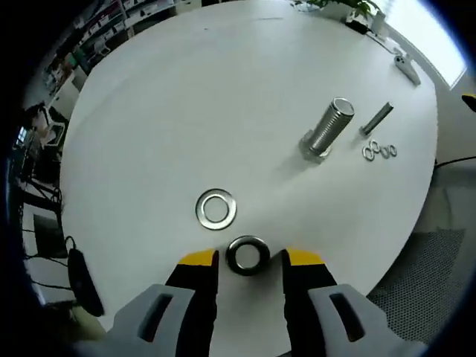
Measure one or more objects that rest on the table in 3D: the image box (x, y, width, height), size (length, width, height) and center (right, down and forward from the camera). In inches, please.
large silver bolt: [300, 97, 55, 64]; [0.9, 0.9, 2.7]; [2.7, -1.5, 4.5] in

